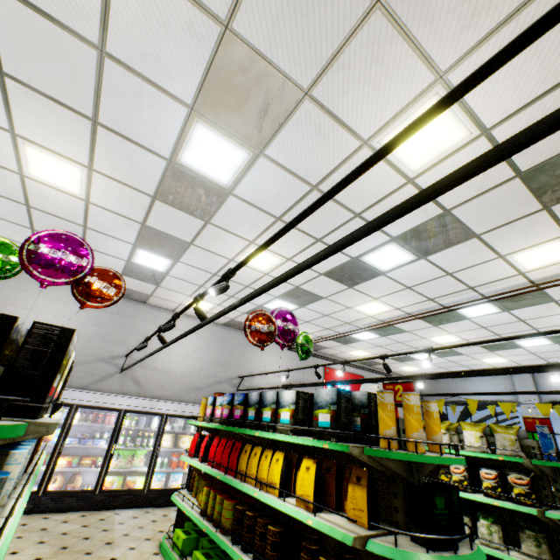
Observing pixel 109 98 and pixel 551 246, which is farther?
pixel 551 246

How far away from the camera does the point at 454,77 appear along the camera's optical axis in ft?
8.46

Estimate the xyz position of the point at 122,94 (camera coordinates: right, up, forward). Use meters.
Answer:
(-1.69, 1.99, 3.02)

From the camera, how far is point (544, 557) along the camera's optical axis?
3723mm

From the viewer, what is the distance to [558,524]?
3.88 meters

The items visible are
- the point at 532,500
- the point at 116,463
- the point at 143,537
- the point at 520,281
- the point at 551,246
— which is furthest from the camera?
the point at 116,463

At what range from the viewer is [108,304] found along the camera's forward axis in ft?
11.6

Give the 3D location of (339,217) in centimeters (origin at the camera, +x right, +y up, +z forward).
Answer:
(93, 99, 442)

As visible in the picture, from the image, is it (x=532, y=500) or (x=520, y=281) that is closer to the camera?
(x=532, y=500)

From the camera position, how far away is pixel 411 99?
2.78 metres

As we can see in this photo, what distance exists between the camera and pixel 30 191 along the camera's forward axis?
457cm

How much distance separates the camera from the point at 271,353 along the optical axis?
1091cm

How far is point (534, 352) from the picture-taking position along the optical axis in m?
9.48

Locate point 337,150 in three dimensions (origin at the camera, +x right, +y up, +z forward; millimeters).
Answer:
(688, 1561, 3363)

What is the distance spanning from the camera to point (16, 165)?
13.4 feet

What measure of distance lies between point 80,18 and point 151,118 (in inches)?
36.5

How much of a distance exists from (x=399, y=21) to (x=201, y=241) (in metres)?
4.21

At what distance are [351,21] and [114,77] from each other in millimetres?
2352

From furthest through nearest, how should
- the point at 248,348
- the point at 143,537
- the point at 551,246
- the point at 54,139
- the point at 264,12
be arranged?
1. the point at 248,348
2. the point at 143,537
3. the point at 551,246
4. the point at 54,139
5. the point at 264,12

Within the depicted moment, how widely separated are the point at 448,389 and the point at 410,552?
1548cm

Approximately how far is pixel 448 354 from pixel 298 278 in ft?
26.2

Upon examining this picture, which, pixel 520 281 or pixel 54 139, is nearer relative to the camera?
pixel 54 139

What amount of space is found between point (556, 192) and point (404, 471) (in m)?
3.92
